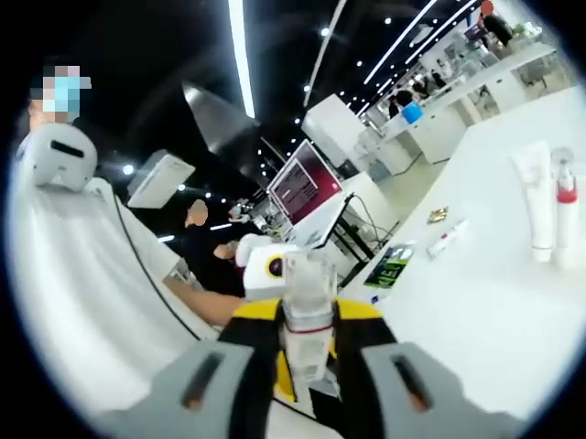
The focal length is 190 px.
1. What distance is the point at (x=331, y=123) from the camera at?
Depth: 4.46 meters.
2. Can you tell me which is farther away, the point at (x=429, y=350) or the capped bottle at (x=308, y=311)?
That would be the point at (x=429, y=350).
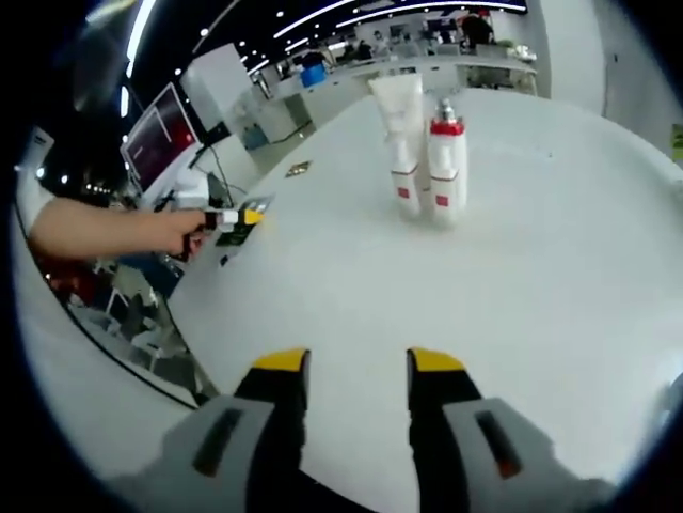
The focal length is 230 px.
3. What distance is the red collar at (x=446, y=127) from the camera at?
Depth: 0.20 meters.
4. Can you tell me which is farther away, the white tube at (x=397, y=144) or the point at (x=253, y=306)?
That would be the point at (x=253, y=306).
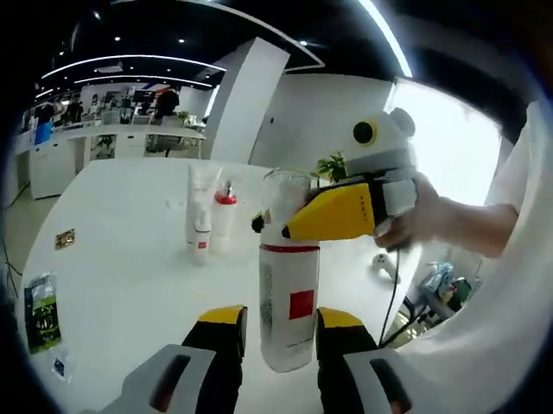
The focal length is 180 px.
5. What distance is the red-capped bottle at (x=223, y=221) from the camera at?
Depth: 0.34 meters.
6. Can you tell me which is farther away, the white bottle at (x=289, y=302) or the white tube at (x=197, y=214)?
That would be the white tube.
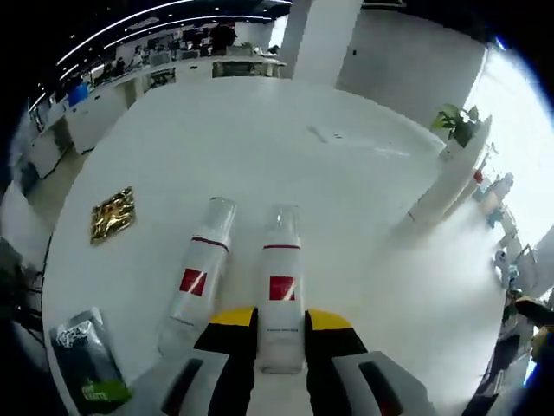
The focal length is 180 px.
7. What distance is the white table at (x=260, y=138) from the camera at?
Depth: 0.26 meters.
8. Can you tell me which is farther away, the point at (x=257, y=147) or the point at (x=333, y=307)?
That would be the point at (x=257, y=147).
